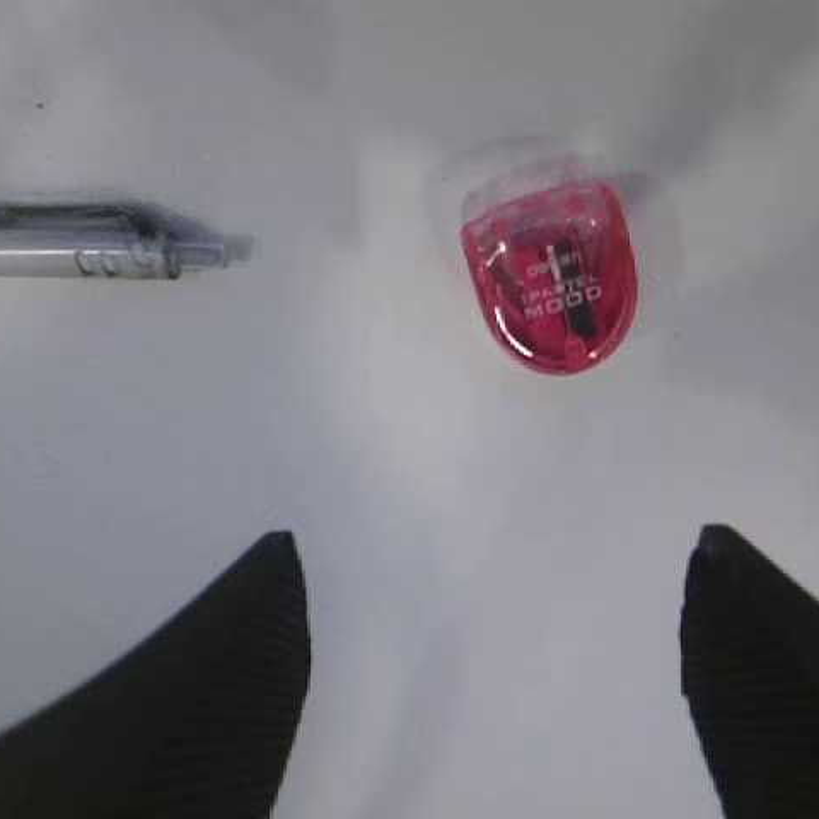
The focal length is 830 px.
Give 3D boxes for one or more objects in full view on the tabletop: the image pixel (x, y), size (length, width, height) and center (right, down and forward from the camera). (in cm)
red pencil sharpener: [553, 272]; [3.8, 3.5, 2.0]; [3.3, -3.0, 18.9] cm

